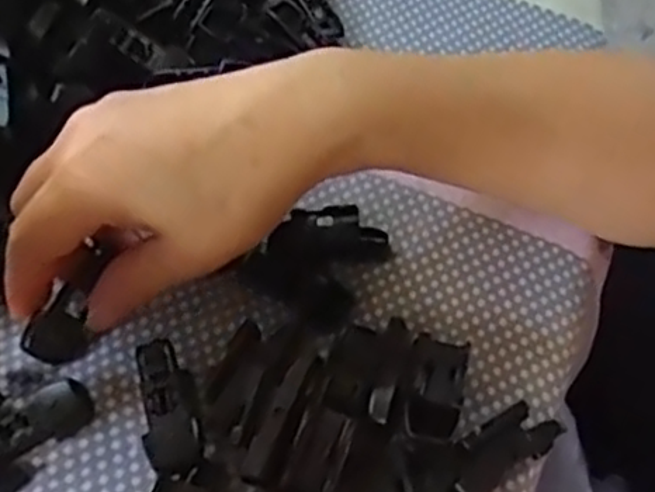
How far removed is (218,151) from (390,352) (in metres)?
0.096

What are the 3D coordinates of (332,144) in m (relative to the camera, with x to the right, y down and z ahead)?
(0.002, -0.033, 0.274)

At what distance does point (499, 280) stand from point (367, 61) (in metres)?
0.104

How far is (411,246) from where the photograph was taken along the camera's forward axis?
0.342m

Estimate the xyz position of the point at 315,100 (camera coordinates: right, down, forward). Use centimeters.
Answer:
(-0.3, -4.7, 27.5)

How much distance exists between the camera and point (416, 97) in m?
0.279

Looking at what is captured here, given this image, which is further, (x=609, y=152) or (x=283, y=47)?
(x=283, y=47)

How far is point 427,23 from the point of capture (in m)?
0.398

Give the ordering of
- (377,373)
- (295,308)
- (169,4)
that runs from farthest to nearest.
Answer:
(169,4), (295,308), (377,373)

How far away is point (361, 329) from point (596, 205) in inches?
4.07

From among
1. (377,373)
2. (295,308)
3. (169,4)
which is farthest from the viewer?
(169,4)

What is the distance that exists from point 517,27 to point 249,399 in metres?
0.219

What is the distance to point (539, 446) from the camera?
288 millimetres

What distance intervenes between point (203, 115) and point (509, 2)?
0.639 ft

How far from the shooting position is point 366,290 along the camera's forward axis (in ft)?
1.094

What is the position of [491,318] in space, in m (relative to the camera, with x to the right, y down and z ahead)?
(0.064, 0.028, 0.323)

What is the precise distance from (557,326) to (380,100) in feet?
0.381

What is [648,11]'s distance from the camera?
1.465 m

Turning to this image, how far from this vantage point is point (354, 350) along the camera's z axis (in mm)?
310

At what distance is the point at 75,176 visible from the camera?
0.916 ft

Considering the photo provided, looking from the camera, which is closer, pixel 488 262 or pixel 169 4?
pixel 488 262

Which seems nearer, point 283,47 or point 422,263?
point 422,263

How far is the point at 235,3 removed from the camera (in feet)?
1.286
